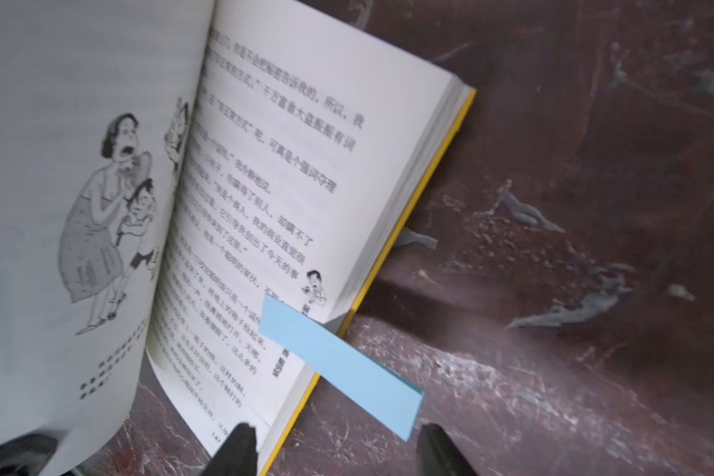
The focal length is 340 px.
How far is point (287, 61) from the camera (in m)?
0.121
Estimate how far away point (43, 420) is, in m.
0.134
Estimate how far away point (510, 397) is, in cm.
12.7
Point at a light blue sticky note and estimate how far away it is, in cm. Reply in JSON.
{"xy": [367, 381], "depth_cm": 12.3}
